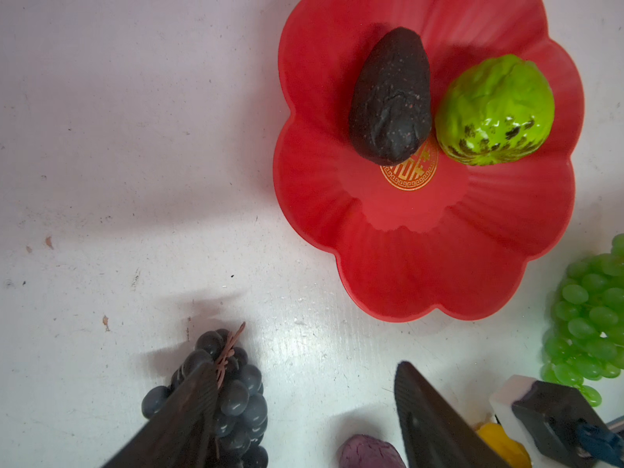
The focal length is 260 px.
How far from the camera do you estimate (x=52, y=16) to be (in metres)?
0.165

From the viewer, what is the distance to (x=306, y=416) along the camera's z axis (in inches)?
9.02

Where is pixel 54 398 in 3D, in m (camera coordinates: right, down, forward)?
(-0.182, 0.108, 0.181)

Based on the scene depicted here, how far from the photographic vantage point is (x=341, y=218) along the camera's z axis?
0.670 ft

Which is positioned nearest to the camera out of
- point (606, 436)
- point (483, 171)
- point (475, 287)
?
point (606, 436)

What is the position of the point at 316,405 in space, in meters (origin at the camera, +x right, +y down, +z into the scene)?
(0.004, 0.140, 0.231)

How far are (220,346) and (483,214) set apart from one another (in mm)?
246

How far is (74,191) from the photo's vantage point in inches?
6.90

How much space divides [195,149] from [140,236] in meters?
0.072

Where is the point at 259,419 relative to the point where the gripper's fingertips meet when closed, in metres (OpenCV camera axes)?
(-0.032, 0.066, 0.079)

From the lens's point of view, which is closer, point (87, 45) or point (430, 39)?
point (87, 45)

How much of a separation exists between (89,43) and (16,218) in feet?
0.394

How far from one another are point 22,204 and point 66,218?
0.088ft

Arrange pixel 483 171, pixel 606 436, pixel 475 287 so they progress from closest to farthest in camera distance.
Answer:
pixel 606 436 < pixel 475 287 < pixel 483 171

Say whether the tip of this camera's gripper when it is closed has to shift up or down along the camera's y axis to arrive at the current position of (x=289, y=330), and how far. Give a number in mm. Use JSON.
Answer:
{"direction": "down", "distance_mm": 26}

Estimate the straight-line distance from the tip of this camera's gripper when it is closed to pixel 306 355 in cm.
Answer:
13.9

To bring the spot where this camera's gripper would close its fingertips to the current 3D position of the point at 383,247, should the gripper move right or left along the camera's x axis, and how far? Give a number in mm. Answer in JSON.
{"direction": "right", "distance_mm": 64}

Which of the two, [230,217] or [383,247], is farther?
[383,247]

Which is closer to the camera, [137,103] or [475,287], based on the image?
[137,103]

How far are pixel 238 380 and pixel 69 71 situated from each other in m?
0.222

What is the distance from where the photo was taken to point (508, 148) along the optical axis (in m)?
0.190

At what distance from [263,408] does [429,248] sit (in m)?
0.178

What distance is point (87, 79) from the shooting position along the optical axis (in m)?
0.173

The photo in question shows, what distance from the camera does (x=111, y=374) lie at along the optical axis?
189 millimetres

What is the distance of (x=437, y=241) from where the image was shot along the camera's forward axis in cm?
24.0

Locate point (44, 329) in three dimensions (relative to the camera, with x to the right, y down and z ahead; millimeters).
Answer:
(-185, 62, 176)

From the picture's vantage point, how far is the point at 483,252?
22.9 centimetres
